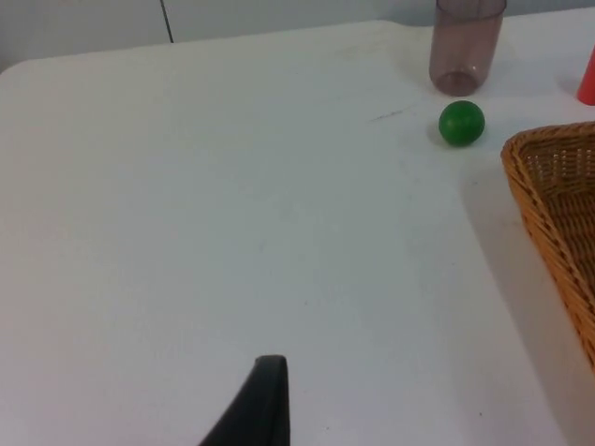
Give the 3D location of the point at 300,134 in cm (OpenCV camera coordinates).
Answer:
(0.3, -9.8, 63.7)

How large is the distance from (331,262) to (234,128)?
22.6 centimetres

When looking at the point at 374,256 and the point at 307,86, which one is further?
the point at 307,86

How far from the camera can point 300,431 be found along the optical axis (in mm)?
407

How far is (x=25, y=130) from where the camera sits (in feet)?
2.223

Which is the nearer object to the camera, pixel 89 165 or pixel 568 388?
pixel 568 388

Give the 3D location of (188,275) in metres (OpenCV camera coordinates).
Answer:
(-0.097, 0.046, 0.511)

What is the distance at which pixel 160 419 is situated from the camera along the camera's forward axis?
16.55 inches

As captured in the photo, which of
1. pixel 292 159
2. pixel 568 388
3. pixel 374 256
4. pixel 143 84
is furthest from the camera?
pixel 143 84

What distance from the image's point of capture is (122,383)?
0.442 metres

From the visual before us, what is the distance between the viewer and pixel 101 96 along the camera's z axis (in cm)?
71.5

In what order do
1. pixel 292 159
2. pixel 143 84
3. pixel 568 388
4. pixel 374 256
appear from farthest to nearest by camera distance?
pixel 143 84 → pixel 292 159 → pixel 374 256 → pixel 568 388

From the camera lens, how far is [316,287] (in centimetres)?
49.1

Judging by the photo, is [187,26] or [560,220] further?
[187,26]

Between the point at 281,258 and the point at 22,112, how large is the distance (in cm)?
40.2

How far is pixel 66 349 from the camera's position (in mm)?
467

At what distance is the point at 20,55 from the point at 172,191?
1.260ft

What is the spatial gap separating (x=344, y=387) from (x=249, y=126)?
33.6cm

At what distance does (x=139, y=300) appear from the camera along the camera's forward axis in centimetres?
49.5

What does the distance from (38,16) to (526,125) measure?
62.1 centimetres

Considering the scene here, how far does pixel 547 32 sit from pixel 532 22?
3.0 centimetres

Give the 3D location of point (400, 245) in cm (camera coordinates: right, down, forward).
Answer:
(9.3, 2.0, 51.7)

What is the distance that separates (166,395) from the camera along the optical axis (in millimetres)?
433
